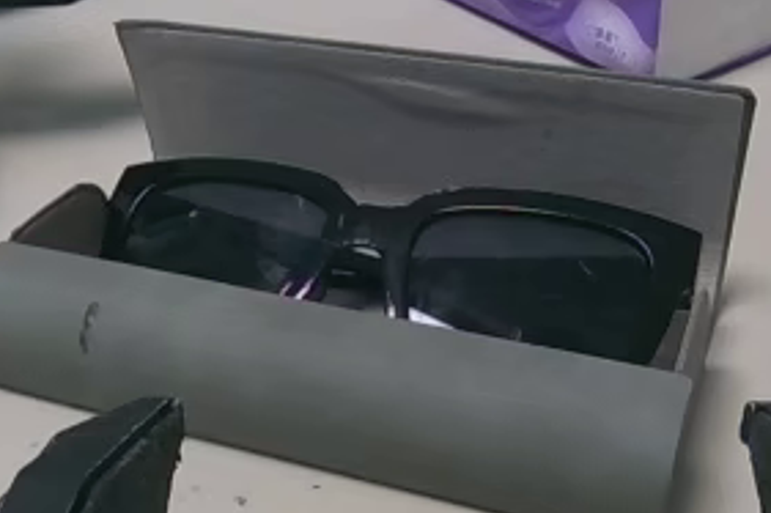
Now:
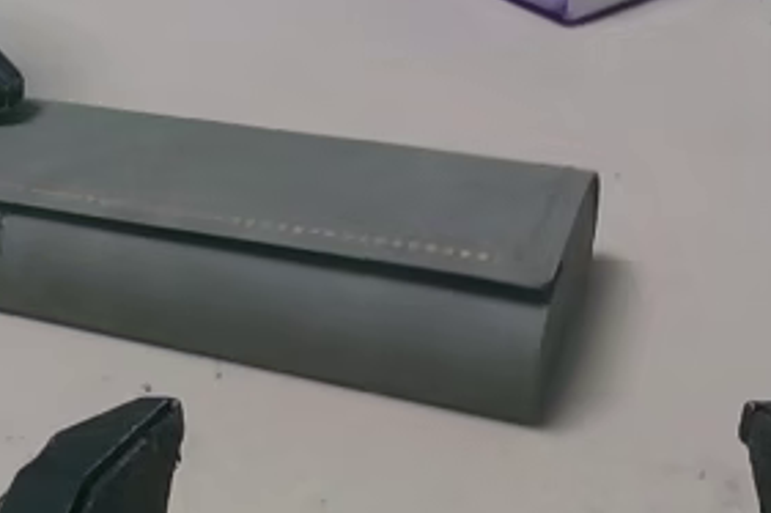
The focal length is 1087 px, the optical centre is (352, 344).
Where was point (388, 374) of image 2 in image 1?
[499, 488]
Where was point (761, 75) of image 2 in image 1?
out of view
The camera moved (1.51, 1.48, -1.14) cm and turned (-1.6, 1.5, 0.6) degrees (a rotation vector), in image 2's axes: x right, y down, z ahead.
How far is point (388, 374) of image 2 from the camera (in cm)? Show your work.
In image 1: (499, 488)
Lens distortion: small
With the camera's turn undone = (499, 488) rotated by (1.6, -1.5, -0.6) degrees = (471, 455)
Shift in x = 471 − 388 = 83 px
Pixels from centre = 471 − 352 = 119 px
Depth = (focal length × move right − pixels from centre × move ahead) / shift = (1087 × 1.51 − 119 × (-1.14)) / 83 = (1641.37 − (-135.66)) / 83 = 1777.03 / 83 = 21.4 cm
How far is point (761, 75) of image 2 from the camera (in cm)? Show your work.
In image 1: out of view, so can't triangulate
Depth by eye ≈ 31.8 cm
